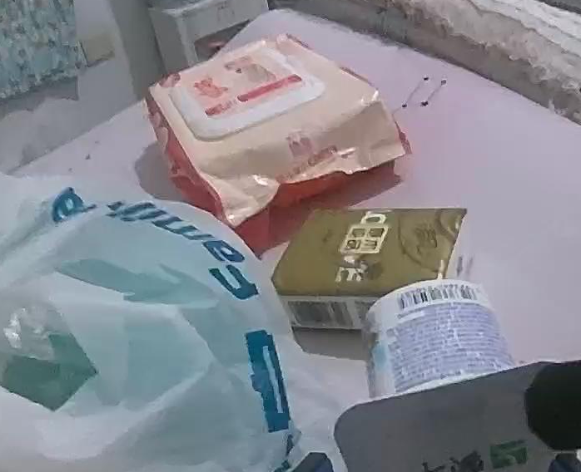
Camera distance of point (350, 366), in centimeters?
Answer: 23.6 centimeters.
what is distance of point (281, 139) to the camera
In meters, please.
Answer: 0.315 meters.
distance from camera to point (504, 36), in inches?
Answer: 14.6 inches.
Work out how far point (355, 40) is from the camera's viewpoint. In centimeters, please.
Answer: 49.2 centimeters.
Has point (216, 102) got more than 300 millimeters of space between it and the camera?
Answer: Yes.
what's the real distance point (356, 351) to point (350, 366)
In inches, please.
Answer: 0.3 inches.
